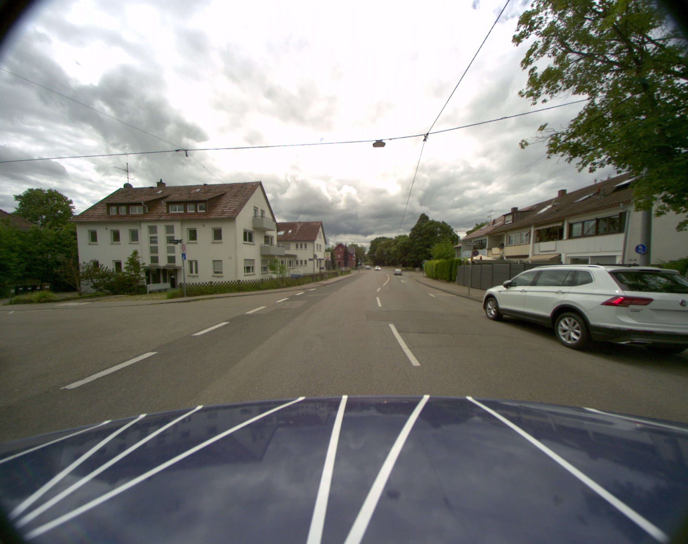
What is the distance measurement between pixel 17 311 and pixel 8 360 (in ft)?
42.9

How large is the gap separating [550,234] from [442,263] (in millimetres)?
10398

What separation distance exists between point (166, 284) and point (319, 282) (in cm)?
1386

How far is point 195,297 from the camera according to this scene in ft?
50.7

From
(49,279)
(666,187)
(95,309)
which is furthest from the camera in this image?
(49,279)

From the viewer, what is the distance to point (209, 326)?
7887mm

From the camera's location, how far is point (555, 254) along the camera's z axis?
782 inches

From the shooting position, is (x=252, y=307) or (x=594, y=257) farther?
(x=594, y=257)

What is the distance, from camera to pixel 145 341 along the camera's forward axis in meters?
6.45

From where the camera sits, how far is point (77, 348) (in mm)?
6034

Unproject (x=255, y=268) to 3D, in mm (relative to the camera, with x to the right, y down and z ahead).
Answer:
(-9508, -637, 25472)

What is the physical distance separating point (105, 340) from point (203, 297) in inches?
355

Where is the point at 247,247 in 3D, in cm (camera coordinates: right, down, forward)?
(-962, -264, 2376)

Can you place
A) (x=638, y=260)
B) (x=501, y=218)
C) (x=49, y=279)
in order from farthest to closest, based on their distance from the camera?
(x=501, y=218) > (x=49, y=279) > (x=638, y=260)

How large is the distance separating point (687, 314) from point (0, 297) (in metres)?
38.7

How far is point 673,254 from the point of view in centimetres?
1427

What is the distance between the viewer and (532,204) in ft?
106

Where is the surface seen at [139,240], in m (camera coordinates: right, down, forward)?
(-19.82, -3.27, 23.30)

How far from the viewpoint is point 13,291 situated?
2195 centimetres

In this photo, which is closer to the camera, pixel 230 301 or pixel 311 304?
pixel 311 304

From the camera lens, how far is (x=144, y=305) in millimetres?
13832

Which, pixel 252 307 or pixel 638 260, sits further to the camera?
pixel 638 260

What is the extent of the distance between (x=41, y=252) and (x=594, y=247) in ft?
161
